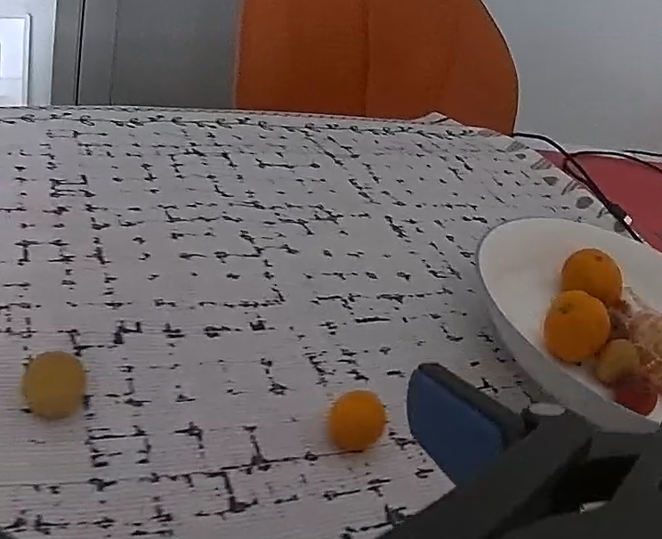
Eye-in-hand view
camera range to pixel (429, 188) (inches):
20.5
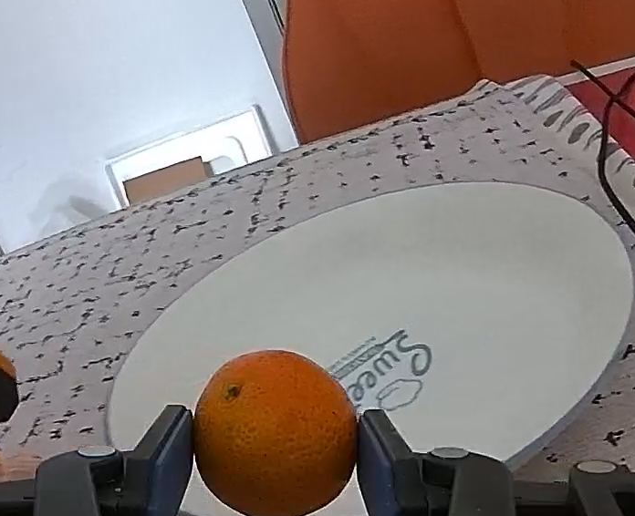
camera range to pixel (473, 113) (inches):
19.6
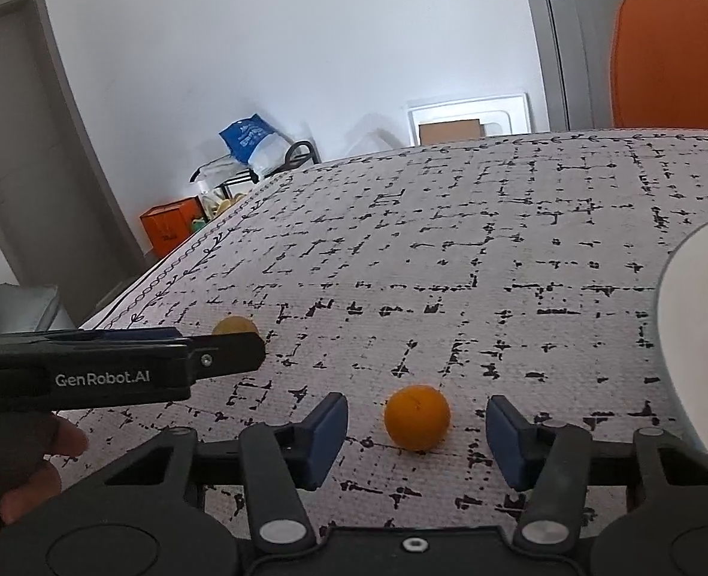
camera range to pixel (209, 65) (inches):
73.3
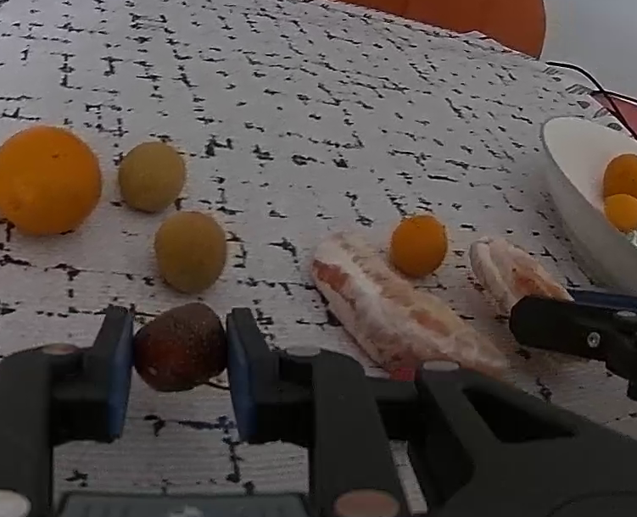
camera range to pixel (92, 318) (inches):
7.4
